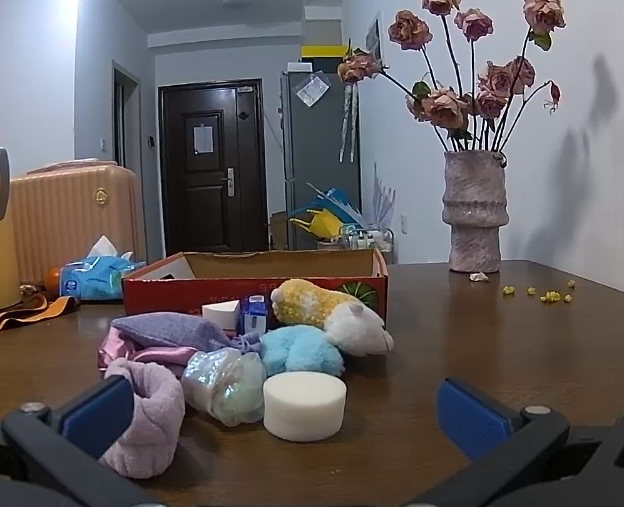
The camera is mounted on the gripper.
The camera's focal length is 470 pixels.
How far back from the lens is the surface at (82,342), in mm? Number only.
532
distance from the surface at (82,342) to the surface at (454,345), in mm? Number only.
450
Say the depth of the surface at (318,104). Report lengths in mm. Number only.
3358
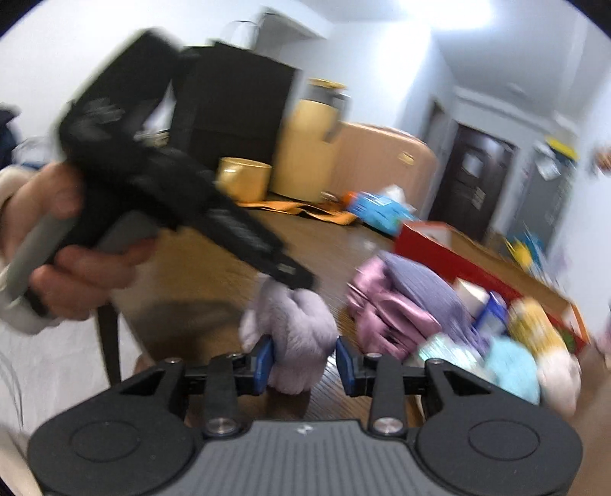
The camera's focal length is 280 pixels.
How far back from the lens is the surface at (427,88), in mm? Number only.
2701
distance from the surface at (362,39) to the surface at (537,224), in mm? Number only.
2899
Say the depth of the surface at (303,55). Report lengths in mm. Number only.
2998
